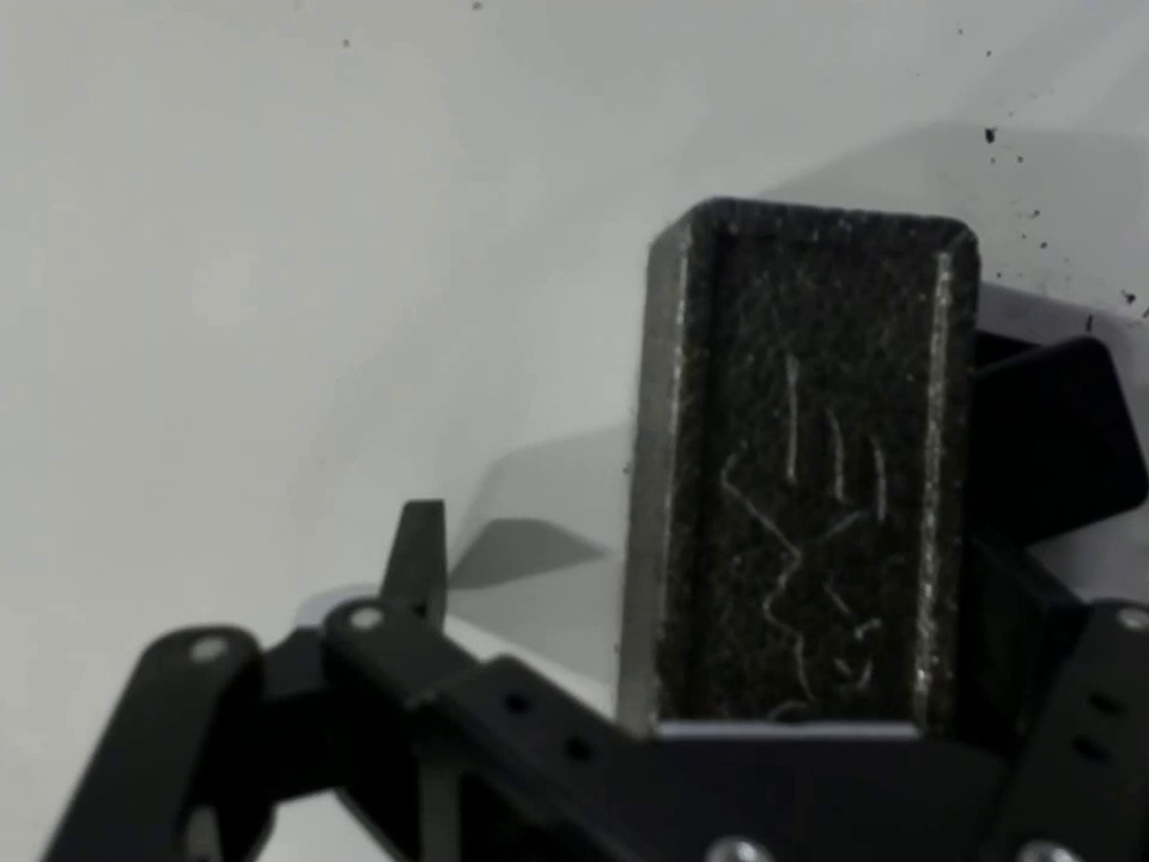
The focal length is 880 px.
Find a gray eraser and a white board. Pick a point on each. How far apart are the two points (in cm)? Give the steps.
Gray eraser: pixel (819, 479), depth ≈ 14.3 cm
White board: pixel (160, 359), depth ≈ 16.0 cm
Gap in the image plane ≈ 11.6 cm
Depth gap = 16.0 - 14.3 = 1.7 cm
Total distance = sqrt(gap in the image plane^2 + depth gap^2) = sqrt(11.6^2 + 1.7^2) = 11.7 cm
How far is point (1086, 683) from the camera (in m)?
0.094
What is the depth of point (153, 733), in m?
0.093
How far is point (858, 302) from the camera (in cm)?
14.4
